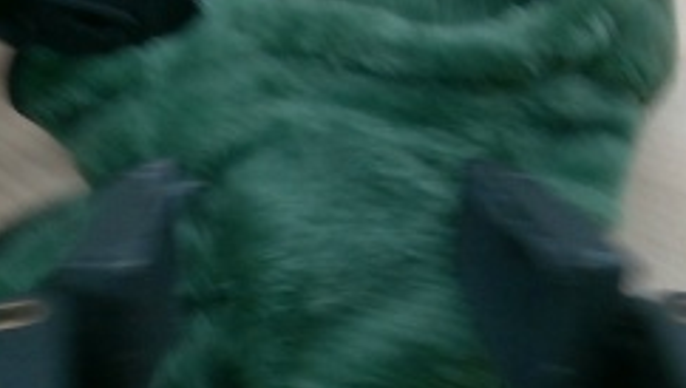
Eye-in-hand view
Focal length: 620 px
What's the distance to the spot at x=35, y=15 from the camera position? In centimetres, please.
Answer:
15.1 centimetres
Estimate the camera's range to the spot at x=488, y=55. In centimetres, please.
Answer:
14.5 centimetres
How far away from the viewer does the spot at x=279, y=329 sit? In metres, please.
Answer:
0.124 metres
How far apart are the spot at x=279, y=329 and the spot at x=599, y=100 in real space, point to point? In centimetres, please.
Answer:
8.7 centimetres
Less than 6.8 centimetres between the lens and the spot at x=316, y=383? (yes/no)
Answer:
No
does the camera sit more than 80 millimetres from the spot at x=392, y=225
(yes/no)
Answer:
Yes
